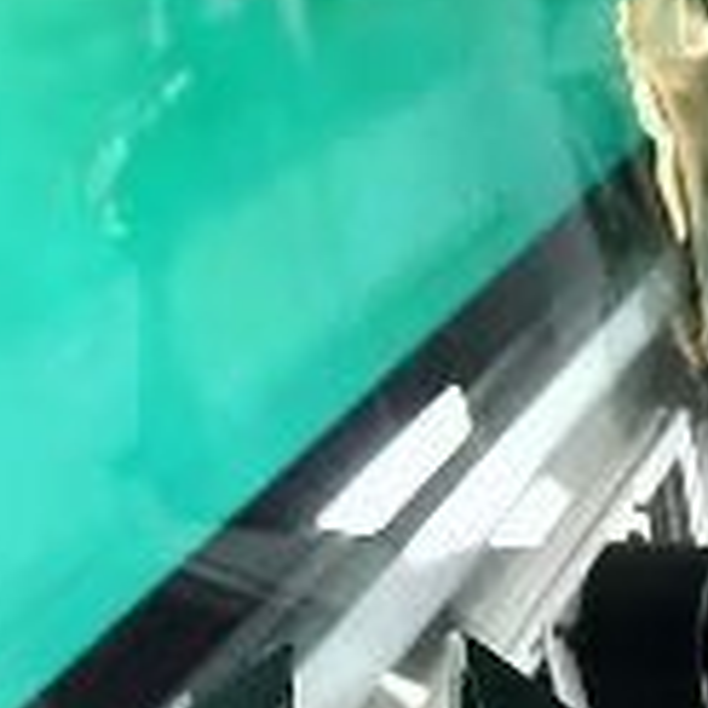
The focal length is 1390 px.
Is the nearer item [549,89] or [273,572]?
[273,572]

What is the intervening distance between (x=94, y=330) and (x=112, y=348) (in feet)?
0.034

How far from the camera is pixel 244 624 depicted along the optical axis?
55.9cm

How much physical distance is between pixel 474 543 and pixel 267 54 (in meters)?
0.276

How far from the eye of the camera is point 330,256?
2.000ft

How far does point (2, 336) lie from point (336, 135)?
0.213 m

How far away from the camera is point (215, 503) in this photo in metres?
0.544

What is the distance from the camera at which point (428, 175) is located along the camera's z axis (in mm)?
679

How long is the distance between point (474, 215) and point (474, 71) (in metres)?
0.072

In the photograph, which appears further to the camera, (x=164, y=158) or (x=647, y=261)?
(x=647, y=261)

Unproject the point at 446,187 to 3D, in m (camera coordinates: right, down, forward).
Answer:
(0.045, -0.082, 0.692)

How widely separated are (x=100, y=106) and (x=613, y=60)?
0.451 metres

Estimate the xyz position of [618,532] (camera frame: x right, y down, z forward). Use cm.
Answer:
(15.6, 10.5, 80.5)

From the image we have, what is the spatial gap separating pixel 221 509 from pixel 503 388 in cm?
24.3

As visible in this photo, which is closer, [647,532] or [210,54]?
[210,54]

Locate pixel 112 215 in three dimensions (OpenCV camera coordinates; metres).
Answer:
(-0.085, -0.048, 0.496)

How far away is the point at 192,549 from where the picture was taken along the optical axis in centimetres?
53.2

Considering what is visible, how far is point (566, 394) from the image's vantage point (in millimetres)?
797

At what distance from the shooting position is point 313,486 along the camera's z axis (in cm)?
60.0

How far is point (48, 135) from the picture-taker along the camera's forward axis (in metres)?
0.470

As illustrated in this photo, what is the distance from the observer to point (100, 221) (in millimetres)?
491
